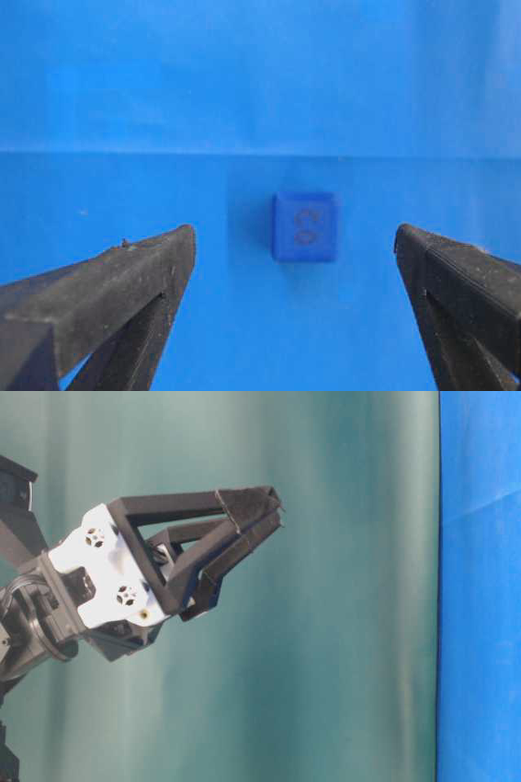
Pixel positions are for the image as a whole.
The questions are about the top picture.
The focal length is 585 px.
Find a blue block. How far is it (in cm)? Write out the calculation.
Pixel: (304, 227)
Endpoints: (304, 192), (304, 261)
Size in pixels = 261 − 192 = 69 px
Physical size ≈ 4.1 cm
Depth = focal length × physical size / size in pixels = 585 × 4.1 / 69 = 34.8 cm
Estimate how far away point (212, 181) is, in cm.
37.9
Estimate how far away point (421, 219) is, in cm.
38.2
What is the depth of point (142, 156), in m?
0.377
